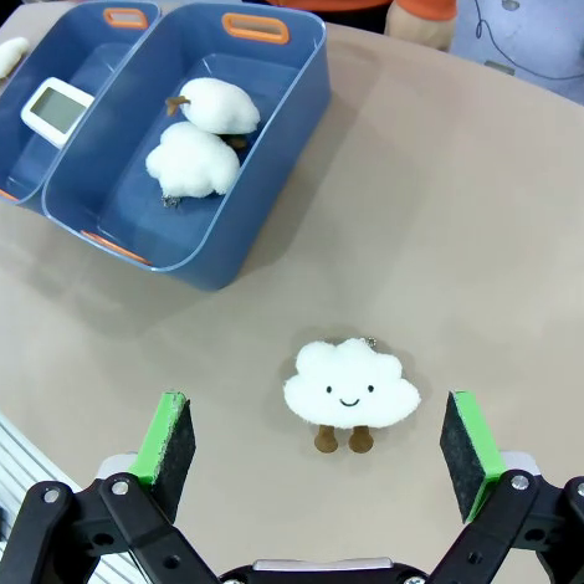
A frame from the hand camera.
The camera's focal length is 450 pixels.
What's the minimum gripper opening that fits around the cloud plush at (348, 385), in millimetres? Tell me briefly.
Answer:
I'd put it at 68 millimetres.
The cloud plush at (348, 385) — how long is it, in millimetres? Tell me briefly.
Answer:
Estimated 97 millimetres.
